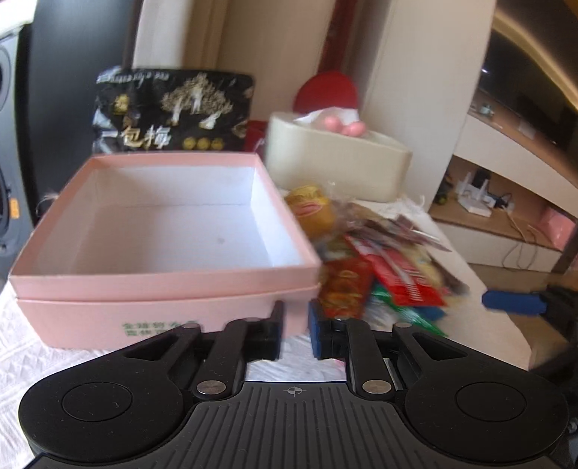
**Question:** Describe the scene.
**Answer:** An open pink box with a white inside sits on a white table, beside a pile of colourful packets. Behind it are a black patterned packet and a cream container with pink items on top. Dark gripper parts fill the bottom of the view, and there is a curtain and a wooden shelf in the background.

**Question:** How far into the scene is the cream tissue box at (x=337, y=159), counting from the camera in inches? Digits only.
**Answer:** 15.8

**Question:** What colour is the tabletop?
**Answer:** The tabletop is white.

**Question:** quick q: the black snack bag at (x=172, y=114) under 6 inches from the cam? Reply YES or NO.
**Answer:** NO

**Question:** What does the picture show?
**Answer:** It shows a robot gripper's view of a table holding an open box, a cream container and an assortment of packets.

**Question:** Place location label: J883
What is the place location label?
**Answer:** J883

